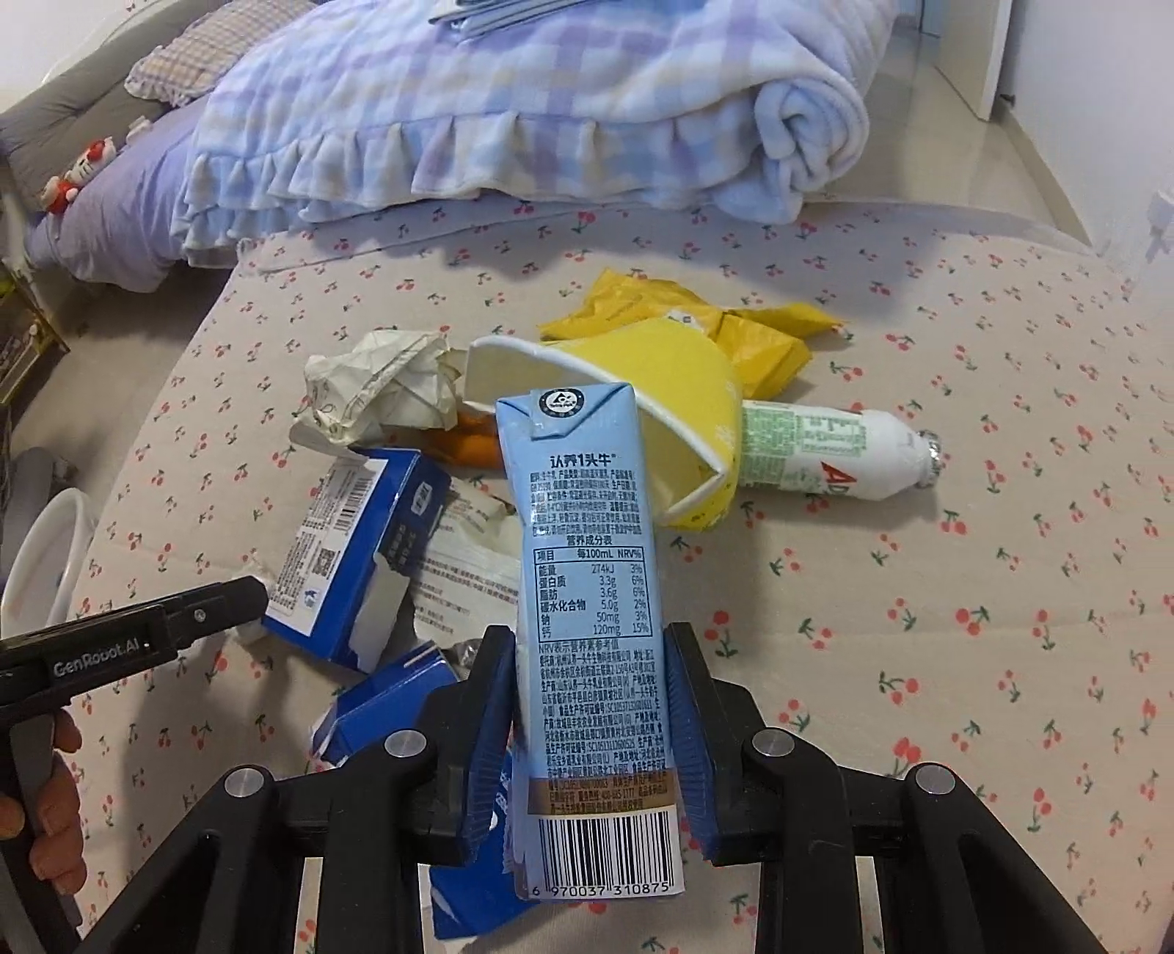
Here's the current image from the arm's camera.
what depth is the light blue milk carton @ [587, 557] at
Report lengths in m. Somewhere near 0.111 m.
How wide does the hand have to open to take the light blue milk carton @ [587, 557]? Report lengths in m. 0.031 m, roughly.
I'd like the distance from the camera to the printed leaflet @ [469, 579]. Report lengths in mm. It's roughly 180 mm from the lens.
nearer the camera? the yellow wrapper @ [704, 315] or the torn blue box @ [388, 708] The torn blue box is closer to the camera.
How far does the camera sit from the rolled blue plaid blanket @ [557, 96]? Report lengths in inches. The rolled blue plaid blanket @ [557, 96] sits about 8.3 in away.
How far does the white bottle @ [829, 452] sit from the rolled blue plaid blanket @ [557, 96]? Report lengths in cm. Best guess: 22.3 cm.
